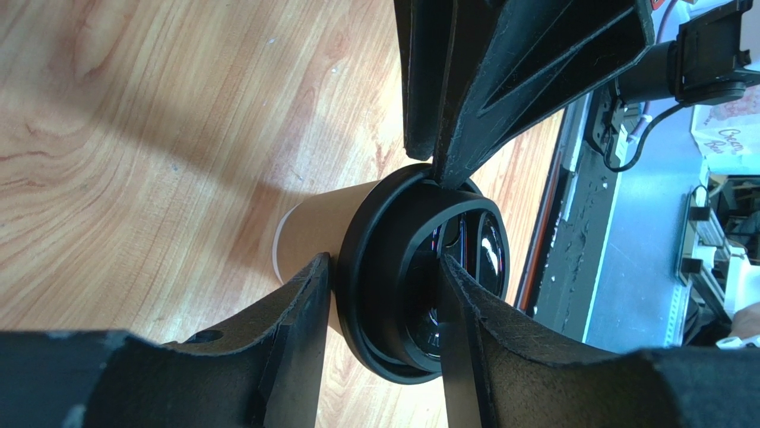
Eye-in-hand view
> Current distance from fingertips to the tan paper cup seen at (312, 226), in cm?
roughly 4.1 centimetres
